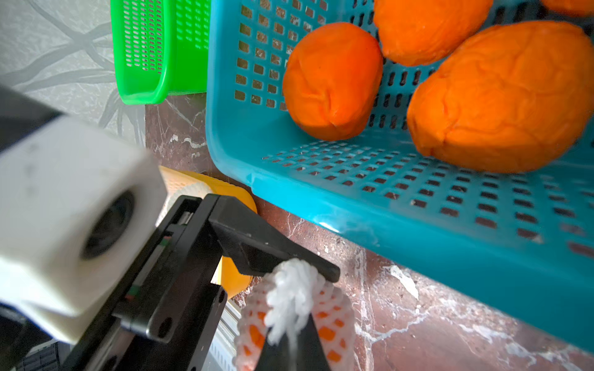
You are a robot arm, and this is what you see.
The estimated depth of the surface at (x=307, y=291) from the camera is eighty-one millimetres.
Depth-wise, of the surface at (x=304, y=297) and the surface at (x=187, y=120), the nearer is the surface at (x=304, y=297).
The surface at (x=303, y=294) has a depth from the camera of seventy-nine millimetres.
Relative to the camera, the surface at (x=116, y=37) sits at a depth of three hundred sixty-seven millimetres.
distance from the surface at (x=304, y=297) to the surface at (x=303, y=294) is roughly one millimetre
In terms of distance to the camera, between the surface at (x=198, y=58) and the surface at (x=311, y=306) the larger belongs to the surface at (x=198, y=58).
